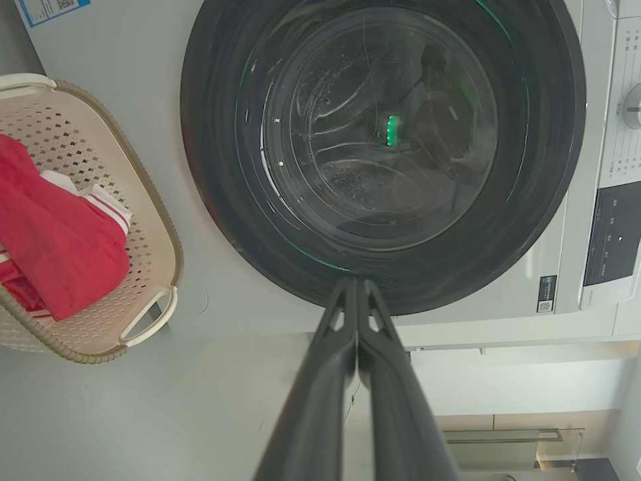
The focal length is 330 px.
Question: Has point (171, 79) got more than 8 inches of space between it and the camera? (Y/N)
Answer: Y

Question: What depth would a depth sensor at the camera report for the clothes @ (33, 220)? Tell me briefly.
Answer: Seen from the camera, the clothes @ (33, 220) lies at a depth of 13.2 inches.

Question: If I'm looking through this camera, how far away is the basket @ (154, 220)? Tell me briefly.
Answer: In camera coordinates, the basket @ (154, 220) has a depth of 17.6 inches.

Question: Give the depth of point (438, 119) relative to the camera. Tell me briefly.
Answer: Measured from the camera, point (438, 119) is 15.1 inches away.

